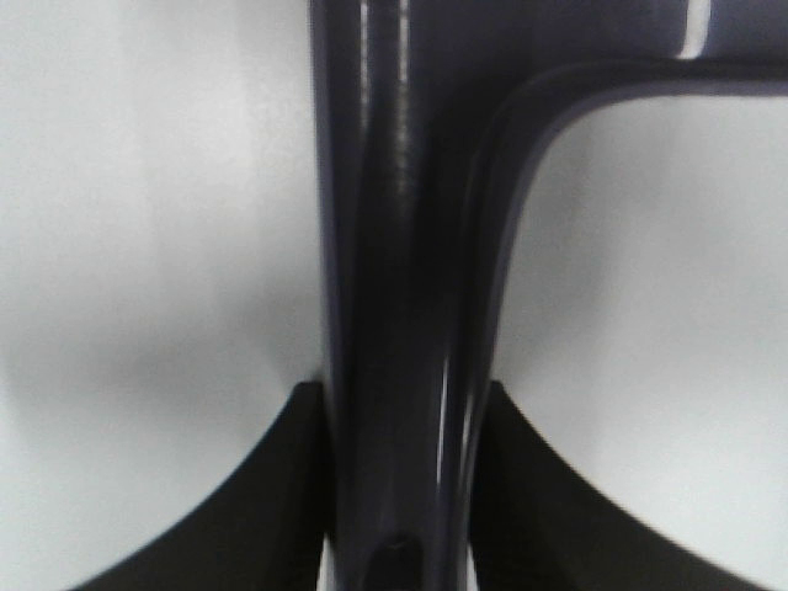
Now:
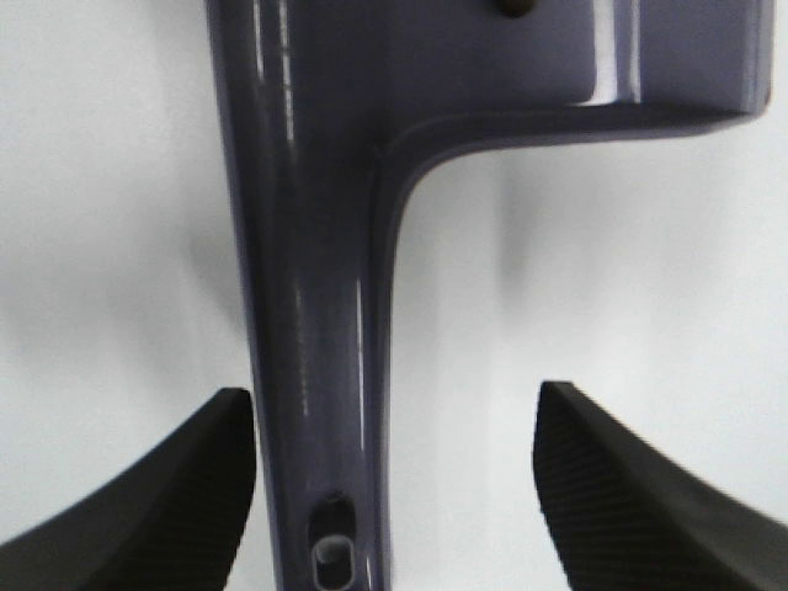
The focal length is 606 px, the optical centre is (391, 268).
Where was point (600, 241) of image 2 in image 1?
out of view
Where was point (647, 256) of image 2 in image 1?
out of view
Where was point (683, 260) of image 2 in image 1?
out of view
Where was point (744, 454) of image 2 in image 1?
out of view
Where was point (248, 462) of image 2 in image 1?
on the gripper
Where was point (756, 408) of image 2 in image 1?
out of view
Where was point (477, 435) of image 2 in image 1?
out of view
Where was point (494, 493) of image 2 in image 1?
out of view
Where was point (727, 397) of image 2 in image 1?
out of view
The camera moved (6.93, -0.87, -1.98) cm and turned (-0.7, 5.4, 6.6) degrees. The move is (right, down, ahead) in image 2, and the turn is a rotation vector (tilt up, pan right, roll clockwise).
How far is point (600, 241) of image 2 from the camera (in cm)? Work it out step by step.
Same point in image 1: out of view, so can't triangulate
Depth by eye ≈ 14.4 cm
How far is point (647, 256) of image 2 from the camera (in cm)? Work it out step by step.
Same point in image 1: out of view, so can't triangulate
Depth by eye ≈ 14.8 cm
